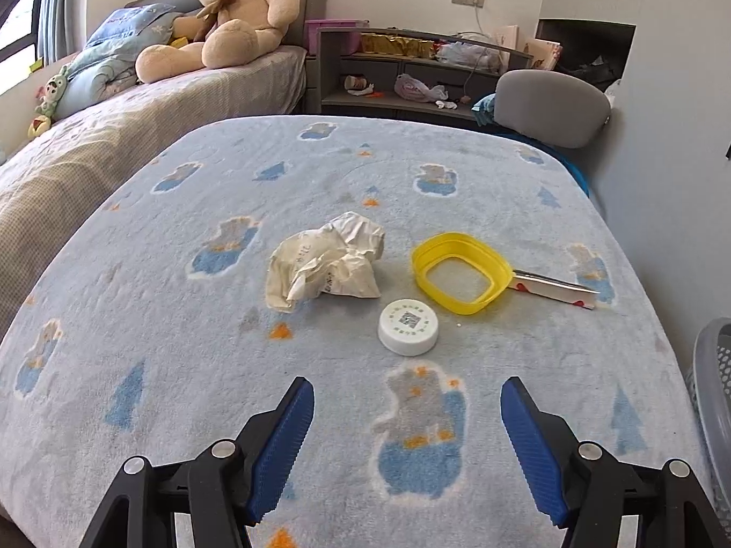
Is this statement false or true: the flat wrapper is not to the left of the white round cap at [408, 327]?
[A] false [B] true
-> [B] true
Drawing a vertical divider line midway between the flat wrapper and the crumpled paper wad, which side of it is the crumpled paper wad on, left or right?
[A] right [B] left
-> [B] left
